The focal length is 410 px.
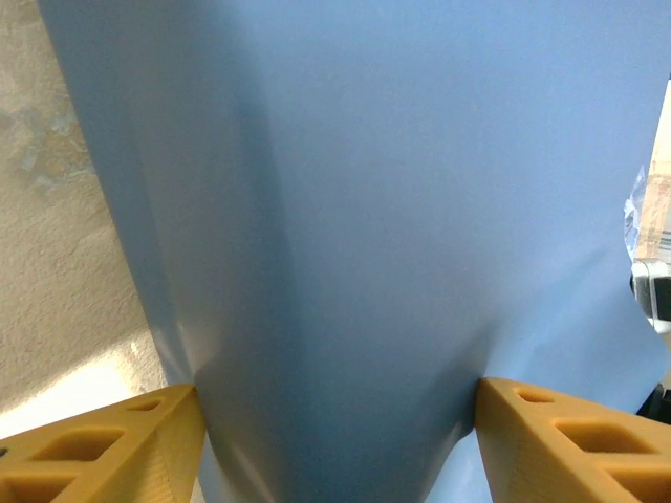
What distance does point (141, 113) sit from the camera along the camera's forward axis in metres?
0.073

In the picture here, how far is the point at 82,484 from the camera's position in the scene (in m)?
0.056

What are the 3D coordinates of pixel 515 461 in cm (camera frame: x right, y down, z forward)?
(3.3, 3.9, 7.3)

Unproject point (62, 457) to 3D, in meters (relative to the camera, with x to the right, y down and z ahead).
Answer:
(-0.046, 0.036, 0.070)

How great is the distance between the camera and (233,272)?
0.071 meters

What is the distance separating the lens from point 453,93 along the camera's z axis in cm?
7.9

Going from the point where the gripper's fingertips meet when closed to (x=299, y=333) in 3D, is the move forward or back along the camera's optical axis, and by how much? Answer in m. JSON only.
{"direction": "back", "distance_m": 0.023}

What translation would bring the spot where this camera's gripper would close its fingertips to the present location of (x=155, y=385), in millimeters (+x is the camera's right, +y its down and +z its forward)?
(-51, 5, 22)

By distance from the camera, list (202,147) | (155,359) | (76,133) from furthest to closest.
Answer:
(155,359) → (76,133) → (202,147)

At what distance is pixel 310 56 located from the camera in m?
0.062

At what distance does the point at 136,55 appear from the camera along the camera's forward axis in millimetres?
67

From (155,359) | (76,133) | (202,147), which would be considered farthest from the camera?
(155,359)

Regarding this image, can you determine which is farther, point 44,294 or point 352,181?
point 44,294

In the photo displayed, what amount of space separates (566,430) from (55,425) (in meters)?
0.090

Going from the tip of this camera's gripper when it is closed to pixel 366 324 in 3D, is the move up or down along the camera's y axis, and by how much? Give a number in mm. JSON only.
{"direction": "up", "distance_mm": 20}

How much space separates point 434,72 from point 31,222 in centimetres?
9.0

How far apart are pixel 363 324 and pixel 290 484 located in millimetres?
35

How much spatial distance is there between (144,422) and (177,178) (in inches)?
1.74

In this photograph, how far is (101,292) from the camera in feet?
0.331

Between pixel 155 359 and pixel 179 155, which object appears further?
pixel 155 359

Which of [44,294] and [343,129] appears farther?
[44,294]

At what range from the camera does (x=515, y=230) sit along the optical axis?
10.2 cm

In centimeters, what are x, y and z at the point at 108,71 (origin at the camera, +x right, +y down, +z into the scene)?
(-4.1, -3.3, 7.4)

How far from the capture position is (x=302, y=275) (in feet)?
0.225

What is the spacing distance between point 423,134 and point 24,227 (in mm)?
86

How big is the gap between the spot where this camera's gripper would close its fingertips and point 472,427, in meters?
0.038
